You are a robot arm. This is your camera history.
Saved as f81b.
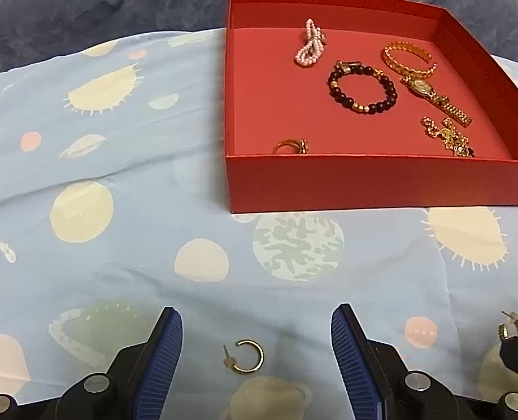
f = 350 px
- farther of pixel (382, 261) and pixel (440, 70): pixel (440, 70)
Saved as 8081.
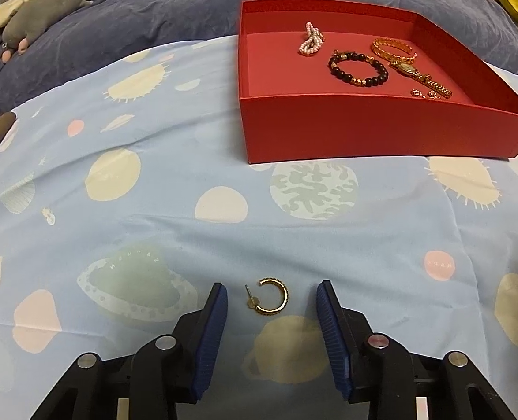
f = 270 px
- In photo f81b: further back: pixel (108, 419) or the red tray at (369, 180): the red tray at (369, 180)
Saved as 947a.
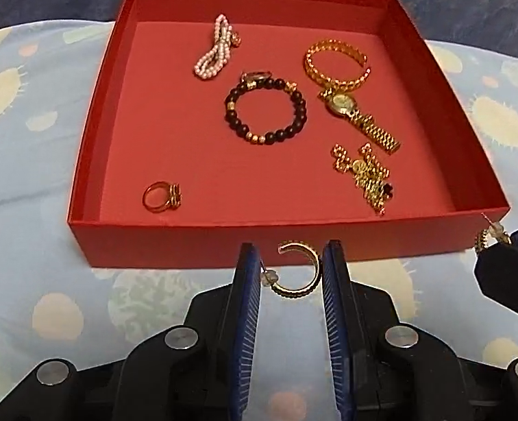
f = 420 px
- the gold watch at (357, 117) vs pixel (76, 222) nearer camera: pixel (76, 222)
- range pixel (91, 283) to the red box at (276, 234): 10.5 centimetres
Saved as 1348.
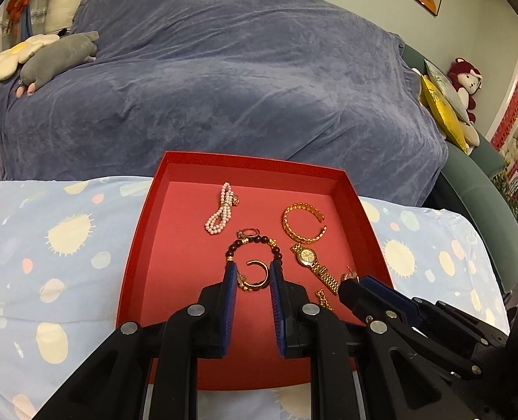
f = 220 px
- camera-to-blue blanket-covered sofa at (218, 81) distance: 58.4 centimetres
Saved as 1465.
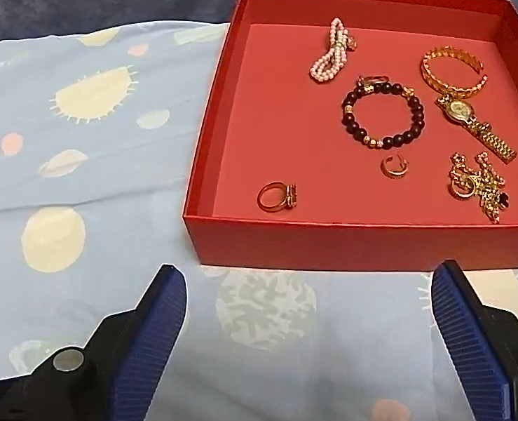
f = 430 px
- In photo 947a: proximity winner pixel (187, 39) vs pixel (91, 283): pixel (91, 283)
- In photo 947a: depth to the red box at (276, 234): 20.5 centimetres
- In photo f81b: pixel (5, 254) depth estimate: 18.3 centimetres
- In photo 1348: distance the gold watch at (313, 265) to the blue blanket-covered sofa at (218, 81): 60.1 centimetres
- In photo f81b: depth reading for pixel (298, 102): 26.5 centimetres
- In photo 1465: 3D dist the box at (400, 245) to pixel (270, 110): 14.6 centimetres
